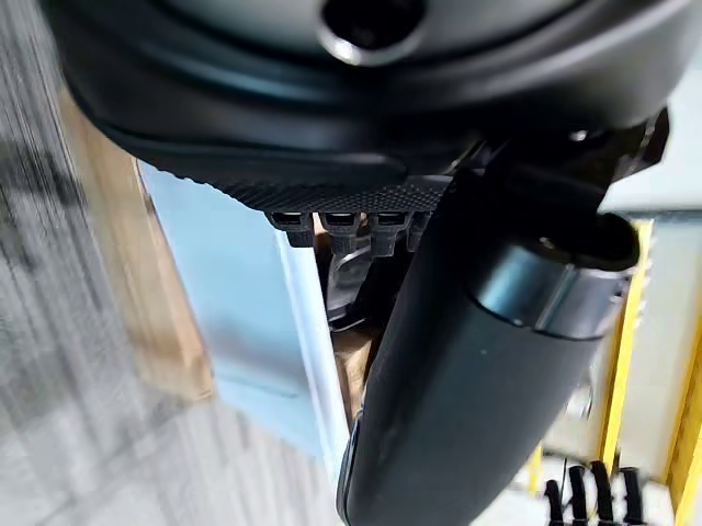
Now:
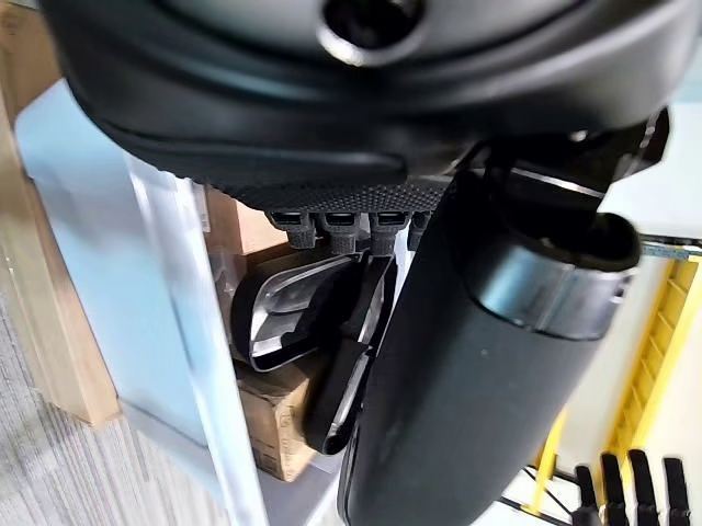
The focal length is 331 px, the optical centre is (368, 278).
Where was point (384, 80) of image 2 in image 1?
on the gripper
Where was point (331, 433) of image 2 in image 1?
hidden
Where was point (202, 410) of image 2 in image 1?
[299, 344]
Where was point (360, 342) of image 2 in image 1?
hidden
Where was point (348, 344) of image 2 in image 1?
hidden
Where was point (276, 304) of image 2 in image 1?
[340, 278]
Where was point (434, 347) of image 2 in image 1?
on the gripper
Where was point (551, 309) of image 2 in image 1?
on the gripper
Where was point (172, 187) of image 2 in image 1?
hidden
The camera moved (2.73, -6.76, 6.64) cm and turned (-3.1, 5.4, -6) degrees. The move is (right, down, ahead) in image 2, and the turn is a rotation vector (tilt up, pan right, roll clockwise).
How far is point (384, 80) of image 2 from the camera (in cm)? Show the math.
Match in image 1: it moves with the camera, so can't triangulate
Depth by eye ≈ 4.2 cm
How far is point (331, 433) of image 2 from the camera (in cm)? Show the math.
Match in image 1: hidden, so can't triangulate
Depth by eye ≈ 43.1 cm
